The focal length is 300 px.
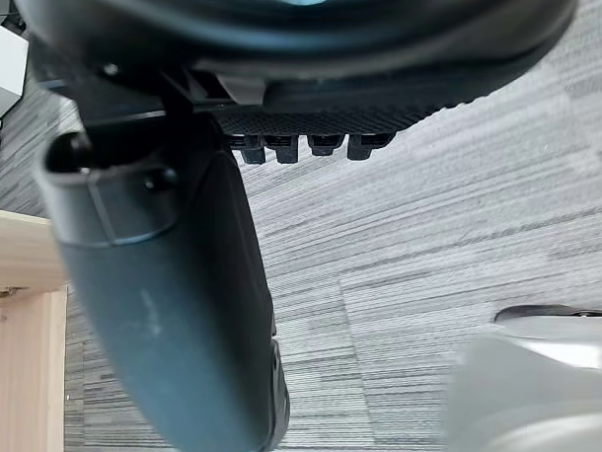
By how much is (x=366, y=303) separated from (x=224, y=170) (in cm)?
58.5

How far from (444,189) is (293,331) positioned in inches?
17.27

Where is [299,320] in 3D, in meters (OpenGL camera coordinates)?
(-0.003, -0.213, -0.675)

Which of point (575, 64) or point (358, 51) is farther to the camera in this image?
point (575, 64)

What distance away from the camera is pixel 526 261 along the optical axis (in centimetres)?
48.1

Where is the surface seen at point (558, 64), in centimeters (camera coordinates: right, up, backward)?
(45.1, 28.3, -50.2)

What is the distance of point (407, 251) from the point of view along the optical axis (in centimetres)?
57.9

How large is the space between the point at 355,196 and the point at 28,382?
1321 millimetres

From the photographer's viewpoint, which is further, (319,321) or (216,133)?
(319,321)

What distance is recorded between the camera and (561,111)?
0.489 meters

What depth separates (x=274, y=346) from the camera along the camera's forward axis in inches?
3.71

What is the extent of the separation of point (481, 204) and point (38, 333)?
4.714ft

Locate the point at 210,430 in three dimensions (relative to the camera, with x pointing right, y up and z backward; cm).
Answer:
(-2.3, -5.3, -7.8)

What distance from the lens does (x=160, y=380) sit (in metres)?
0.068

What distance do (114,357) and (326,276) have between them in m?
0.608

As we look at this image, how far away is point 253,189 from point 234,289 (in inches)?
29.90

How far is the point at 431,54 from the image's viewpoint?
0.160ft

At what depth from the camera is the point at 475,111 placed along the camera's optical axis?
0.558 m

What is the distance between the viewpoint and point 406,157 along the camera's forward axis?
61.1 centimetres

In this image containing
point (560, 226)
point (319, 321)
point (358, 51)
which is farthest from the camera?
point (319, 321)

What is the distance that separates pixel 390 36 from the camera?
0.045m

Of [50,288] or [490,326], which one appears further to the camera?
[50,288]

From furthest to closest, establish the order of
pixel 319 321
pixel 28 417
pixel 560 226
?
pixel 28 417, pixel 319 321, pixel 560 226
